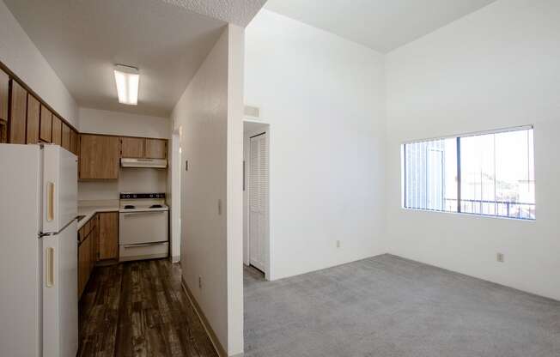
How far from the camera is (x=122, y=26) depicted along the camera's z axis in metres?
2.02

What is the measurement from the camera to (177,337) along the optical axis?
7.79 ft

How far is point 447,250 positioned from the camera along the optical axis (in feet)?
13.6

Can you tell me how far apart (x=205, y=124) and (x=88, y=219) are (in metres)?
2.32

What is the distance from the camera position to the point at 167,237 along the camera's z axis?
4.74m

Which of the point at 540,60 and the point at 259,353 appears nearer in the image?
the point at 259,353

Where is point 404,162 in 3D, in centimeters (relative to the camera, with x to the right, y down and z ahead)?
(231, -30, 491)

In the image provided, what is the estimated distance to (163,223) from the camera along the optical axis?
470 centimetres

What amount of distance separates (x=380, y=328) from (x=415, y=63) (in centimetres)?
433

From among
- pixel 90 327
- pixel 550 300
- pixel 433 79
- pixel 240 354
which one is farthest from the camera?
pixel 433 79

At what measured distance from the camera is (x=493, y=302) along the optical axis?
304 cm

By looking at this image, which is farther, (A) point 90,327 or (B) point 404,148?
(B) point 404,148

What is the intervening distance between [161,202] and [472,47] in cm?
593

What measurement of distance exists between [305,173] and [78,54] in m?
2.99

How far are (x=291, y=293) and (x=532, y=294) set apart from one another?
2.96 meters

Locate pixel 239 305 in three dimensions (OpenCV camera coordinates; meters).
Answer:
(-0.32, 0.99, 2.06)

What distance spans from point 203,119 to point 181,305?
209 centimetres

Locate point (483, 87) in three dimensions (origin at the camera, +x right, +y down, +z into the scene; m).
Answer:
(2.91, -1.30, 3.78)

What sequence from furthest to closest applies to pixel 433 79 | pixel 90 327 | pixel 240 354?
pixel 433 79, pixel 90 327, pixel 240 354

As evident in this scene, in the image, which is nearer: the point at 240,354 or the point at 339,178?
the point at 240,354

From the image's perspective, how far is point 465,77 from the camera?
397 centimetres

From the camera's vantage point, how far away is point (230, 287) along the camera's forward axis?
2.01 meters

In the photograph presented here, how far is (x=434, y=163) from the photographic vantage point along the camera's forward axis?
4559mm
